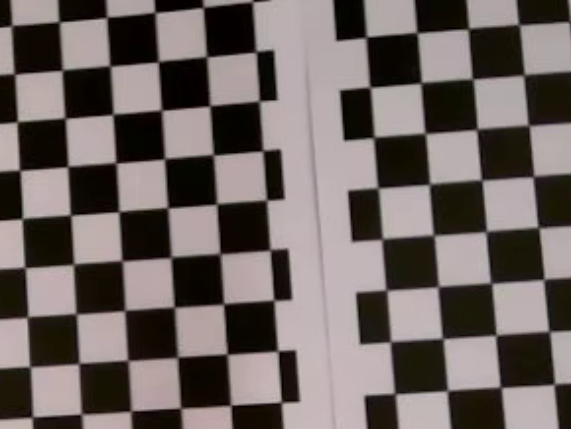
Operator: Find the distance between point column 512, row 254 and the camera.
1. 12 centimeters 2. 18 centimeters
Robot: 1
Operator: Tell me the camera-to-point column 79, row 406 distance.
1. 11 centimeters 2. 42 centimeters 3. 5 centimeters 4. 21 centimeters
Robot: 1
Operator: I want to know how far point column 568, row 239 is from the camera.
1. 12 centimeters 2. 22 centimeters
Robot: 1
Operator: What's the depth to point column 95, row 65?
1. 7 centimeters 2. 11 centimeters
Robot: 2
